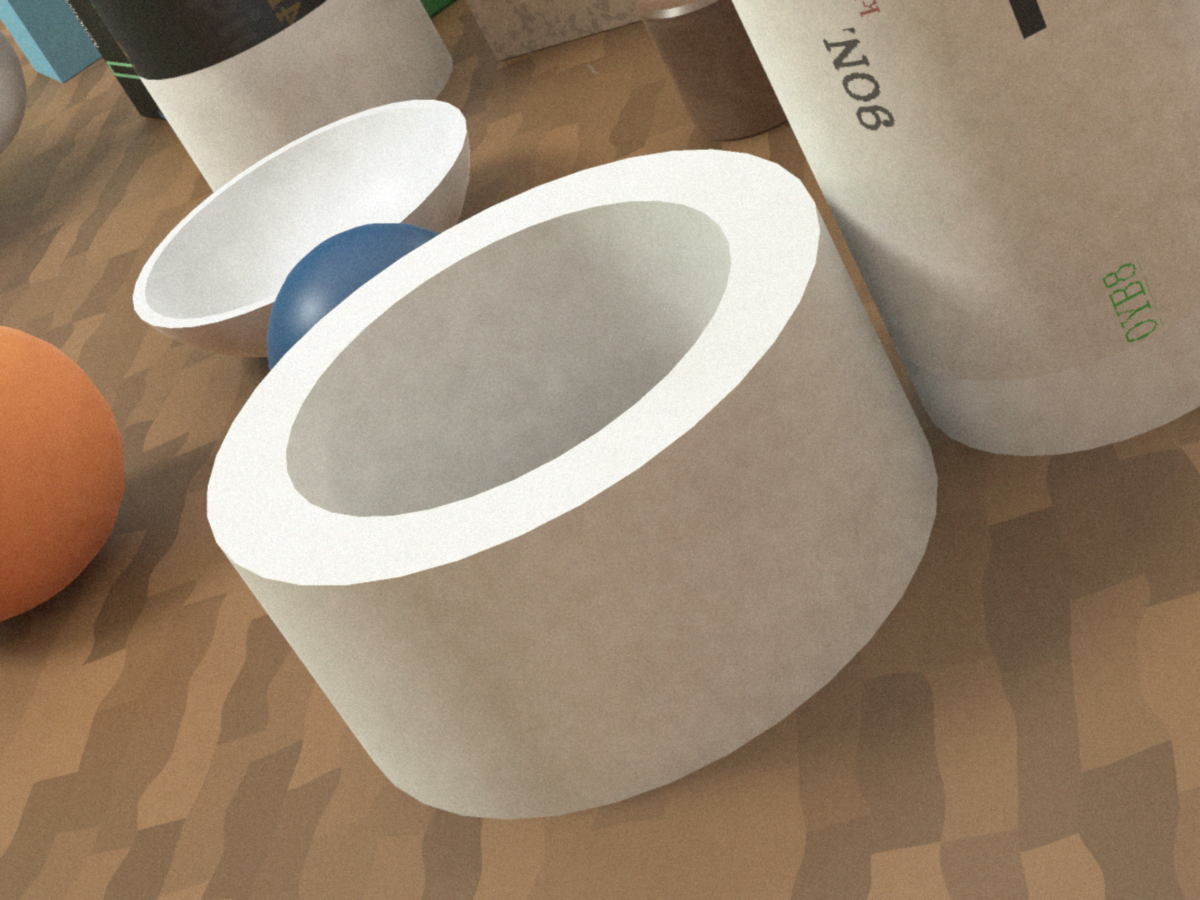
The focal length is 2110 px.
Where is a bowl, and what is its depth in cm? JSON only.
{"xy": [298, 215], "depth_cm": 51.0}
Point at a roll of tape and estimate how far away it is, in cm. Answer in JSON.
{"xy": [612, 546], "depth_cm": 28.1}
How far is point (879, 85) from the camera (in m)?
0.29
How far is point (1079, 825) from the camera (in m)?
0.26
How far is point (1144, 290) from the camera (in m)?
0.30
